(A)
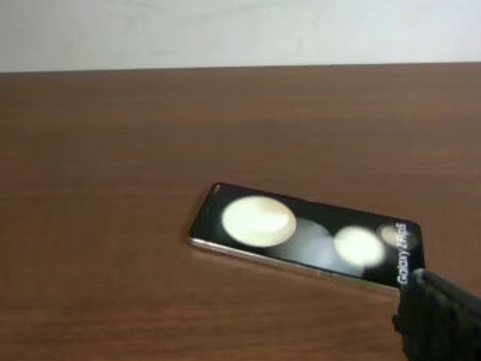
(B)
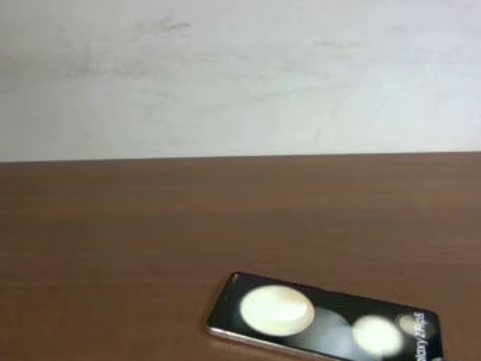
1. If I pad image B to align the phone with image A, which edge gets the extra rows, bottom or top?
bottom
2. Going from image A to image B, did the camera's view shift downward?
no
